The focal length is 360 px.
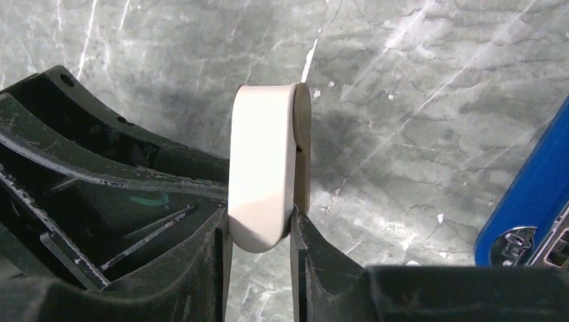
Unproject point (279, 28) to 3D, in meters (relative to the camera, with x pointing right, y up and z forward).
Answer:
(-0.003, 0.066, 0.182)

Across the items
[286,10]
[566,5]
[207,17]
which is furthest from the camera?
[207,17]

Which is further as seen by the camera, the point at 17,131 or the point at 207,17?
the point at 207,17

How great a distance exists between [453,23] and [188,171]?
0.134 metres

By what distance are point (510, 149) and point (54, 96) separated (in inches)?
7.68

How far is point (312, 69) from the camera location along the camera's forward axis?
178mm

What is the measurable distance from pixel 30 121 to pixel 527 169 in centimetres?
19.0

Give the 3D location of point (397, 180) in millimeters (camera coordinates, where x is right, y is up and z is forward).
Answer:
(52, -9, 169)

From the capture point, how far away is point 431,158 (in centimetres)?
15.9

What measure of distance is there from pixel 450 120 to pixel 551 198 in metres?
0.046

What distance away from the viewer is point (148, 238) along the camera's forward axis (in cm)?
16.3

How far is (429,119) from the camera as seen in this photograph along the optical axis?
156 mm

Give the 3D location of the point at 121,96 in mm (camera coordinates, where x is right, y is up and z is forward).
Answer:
(-117, 46, 257)

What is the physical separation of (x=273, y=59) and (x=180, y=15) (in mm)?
69

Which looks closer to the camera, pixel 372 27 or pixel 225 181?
pixel 372 27

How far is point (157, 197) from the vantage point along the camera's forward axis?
0.158m

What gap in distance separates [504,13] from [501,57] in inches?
0.61

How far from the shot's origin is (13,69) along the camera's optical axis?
0.327m

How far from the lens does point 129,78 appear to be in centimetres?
24.8

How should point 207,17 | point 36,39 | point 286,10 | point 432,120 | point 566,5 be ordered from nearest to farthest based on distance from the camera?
point 566,5 < point 432,120 < point 286,10 < point 207,17 < point 36,39

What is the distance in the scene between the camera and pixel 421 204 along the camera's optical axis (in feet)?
0.542

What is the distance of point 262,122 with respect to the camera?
0.433 ft

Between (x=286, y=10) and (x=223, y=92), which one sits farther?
(x=223, y=92)
